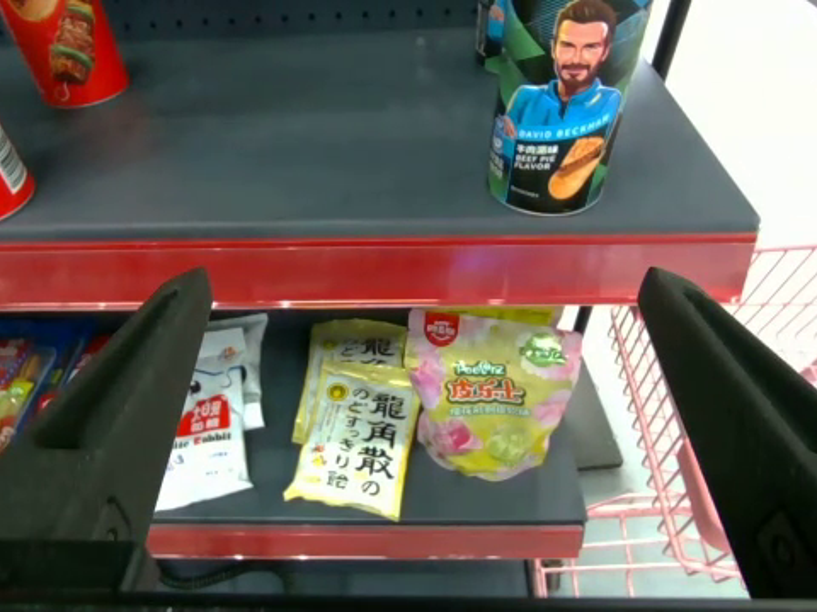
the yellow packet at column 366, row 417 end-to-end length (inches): 7.3
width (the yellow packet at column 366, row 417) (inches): 4.8
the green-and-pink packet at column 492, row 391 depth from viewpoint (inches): 23.9
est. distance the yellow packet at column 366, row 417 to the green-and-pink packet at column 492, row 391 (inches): 7.1
